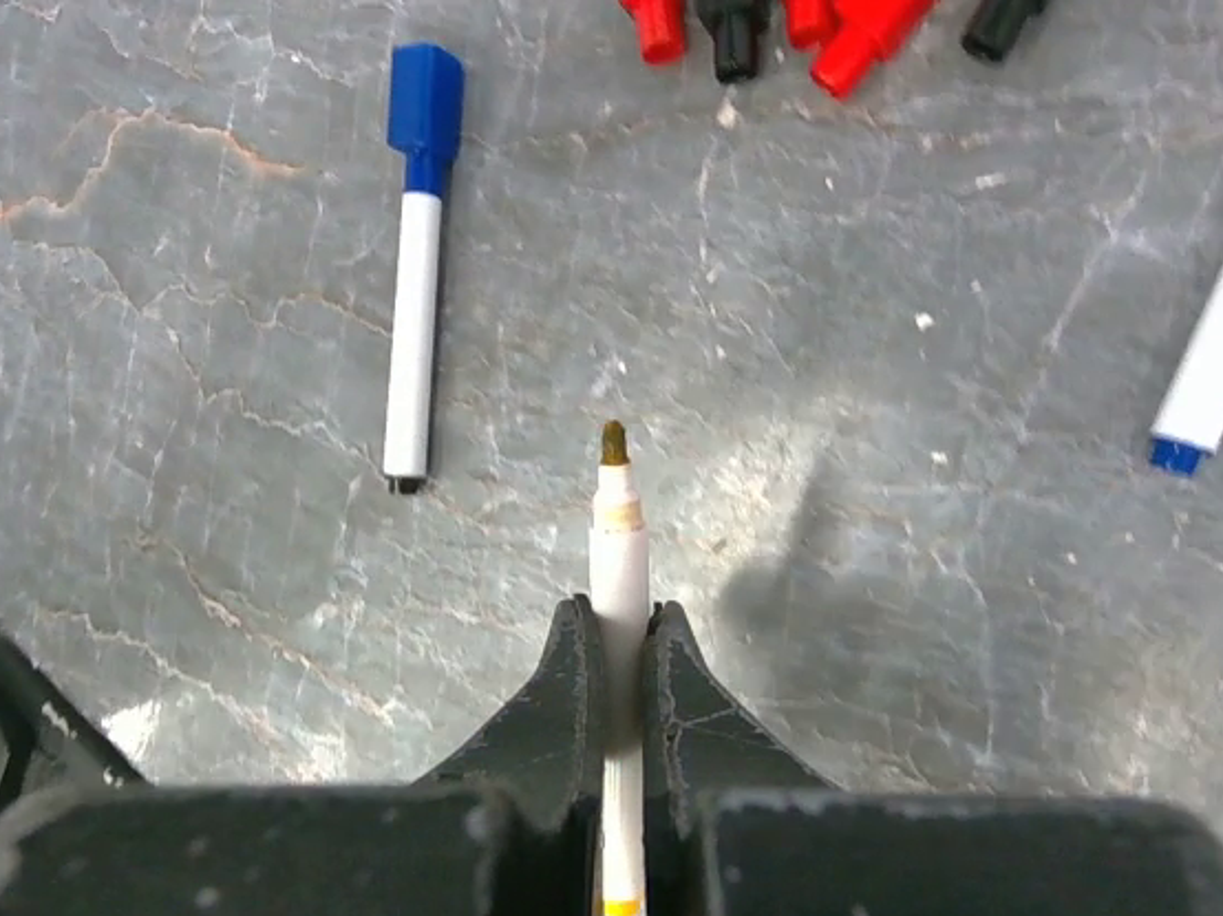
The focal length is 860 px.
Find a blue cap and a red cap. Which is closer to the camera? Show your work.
Blue cap: at (427, 76), depth ≈ 19.5 cm
Red cap: at (864, 43), depth ≈ 15.7 cm
Comparison: 15.7 < 19.5
Answer: red cap
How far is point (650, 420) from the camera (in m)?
0.19
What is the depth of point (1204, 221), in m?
0.14
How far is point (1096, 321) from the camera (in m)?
0.15
